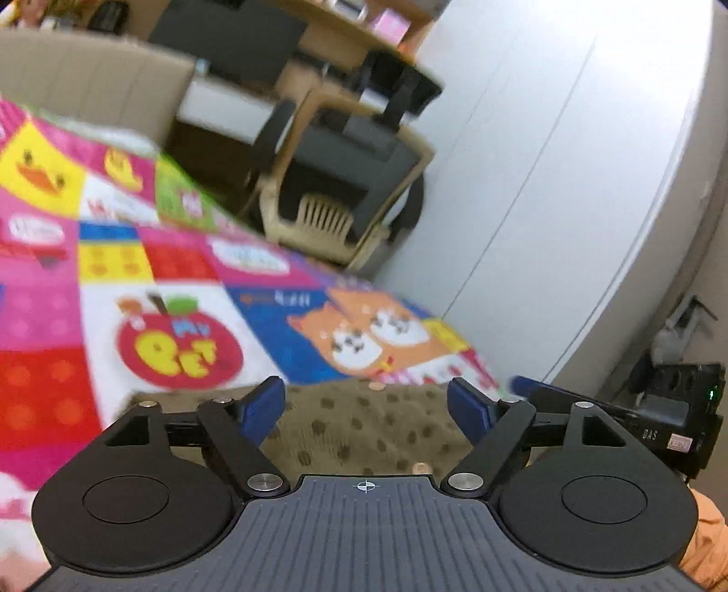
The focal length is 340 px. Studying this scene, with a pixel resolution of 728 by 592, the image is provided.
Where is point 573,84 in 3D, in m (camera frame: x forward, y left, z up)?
(0.706, -0.618, 0.645)

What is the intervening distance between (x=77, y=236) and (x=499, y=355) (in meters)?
0.910

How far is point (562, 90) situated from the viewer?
0.738 meters

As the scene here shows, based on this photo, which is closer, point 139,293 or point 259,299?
point 139,293

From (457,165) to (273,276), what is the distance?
836mm

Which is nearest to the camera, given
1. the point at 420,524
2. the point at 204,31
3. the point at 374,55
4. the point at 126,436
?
the point at 420,524

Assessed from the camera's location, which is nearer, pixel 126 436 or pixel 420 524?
pixel 420 524

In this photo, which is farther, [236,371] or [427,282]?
[427,282]

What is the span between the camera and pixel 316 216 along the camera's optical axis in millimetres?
1075

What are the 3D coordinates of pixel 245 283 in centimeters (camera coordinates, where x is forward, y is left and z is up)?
(45.7, 16.8, 2.5)

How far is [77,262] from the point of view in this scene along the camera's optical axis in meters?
0.289

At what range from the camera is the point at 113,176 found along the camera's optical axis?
0.541 meters

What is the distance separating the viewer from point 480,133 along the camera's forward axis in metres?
1.006

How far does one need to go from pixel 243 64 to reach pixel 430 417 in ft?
5.363

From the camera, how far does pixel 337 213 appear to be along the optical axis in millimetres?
1103

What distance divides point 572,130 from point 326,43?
4.528 feet

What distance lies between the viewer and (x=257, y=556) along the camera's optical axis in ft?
0.130

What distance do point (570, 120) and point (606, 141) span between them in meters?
0.142

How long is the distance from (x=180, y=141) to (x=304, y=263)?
3.416 feet

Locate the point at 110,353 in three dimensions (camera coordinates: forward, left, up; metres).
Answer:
(0.233, 0.223, -0.046)

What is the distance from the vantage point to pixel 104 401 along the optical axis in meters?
0.194

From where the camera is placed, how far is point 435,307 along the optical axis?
1.042 meters

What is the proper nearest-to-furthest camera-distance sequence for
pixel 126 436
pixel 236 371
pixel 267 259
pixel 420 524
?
pixel 420 524, pixel 126 436, pixel 236 371, pixel 267 259
